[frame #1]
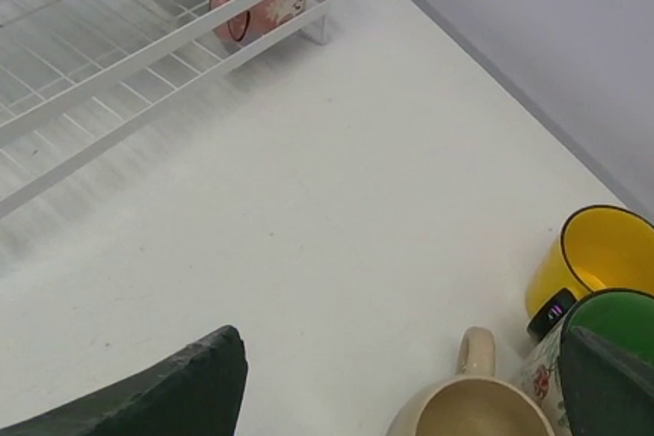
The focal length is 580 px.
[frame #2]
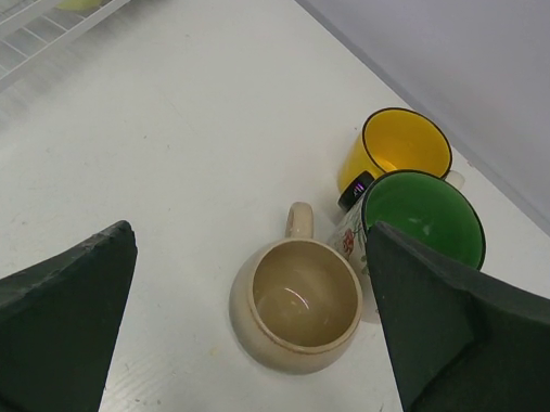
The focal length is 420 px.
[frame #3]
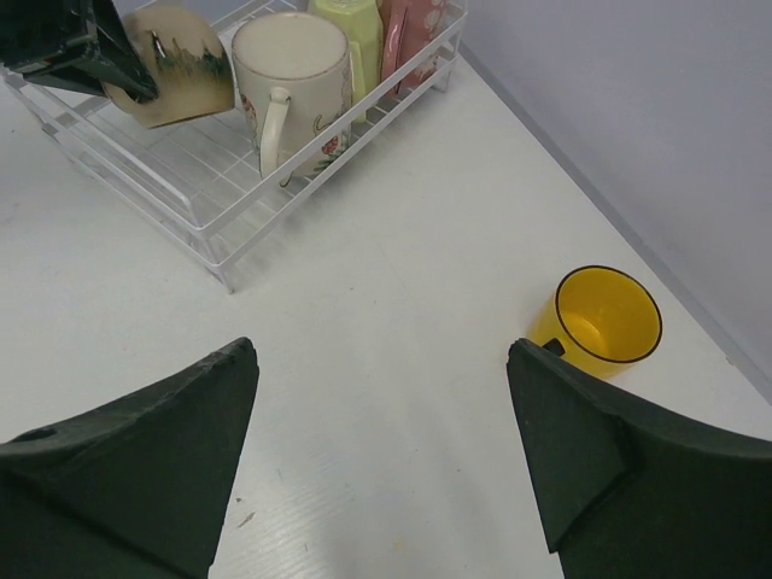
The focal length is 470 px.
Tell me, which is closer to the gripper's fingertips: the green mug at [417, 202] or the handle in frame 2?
The handle
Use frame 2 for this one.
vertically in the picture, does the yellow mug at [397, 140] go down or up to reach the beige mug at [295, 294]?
Down
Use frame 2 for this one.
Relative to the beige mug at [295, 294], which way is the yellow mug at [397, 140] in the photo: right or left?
Right
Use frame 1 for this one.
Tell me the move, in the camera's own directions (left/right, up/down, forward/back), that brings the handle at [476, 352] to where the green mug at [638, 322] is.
10.7 cm to the right; 1.7 cm up; 1.1 cm forward
